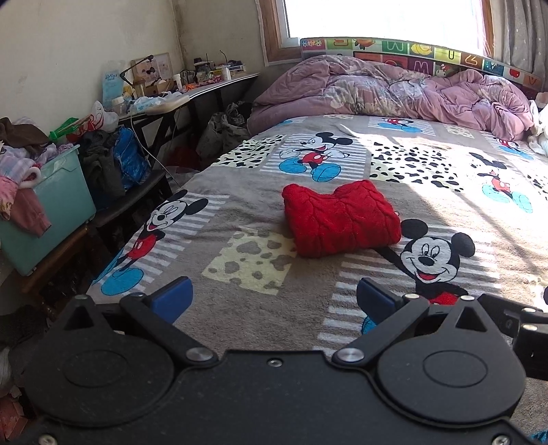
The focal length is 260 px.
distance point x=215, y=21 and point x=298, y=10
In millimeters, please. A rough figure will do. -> approximately 620 mm
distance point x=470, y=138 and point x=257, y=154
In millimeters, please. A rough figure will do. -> approximately 943 mm
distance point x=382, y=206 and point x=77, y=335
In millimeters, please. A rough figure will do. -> approximately 469 mm
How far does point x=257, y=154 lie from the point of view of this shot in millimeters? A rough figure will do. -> approximately 865 mm
